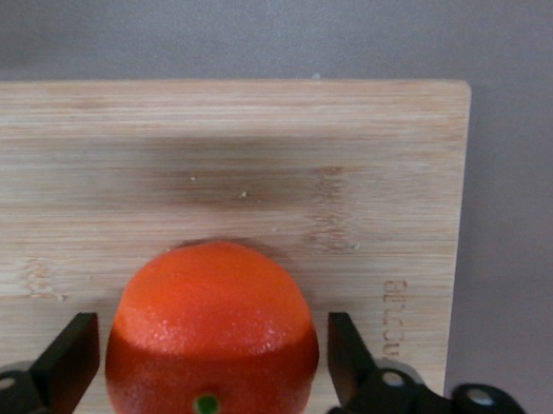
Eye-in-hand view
Query: which way to nudge the arm for the cutting board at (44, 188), left or right
Result: left
Query: Up or down, in the image from the gripper's camera, to point the fingers at the cutting board?
Result: up
Query: How far in front of the tool tip does the cutting board sit along the gripper's pointing direction, ignoring sideways offset?
Result: 0.2 in
Query: Would you say the orange is less than 1 in from the gripper's fingertips?
Result: nope
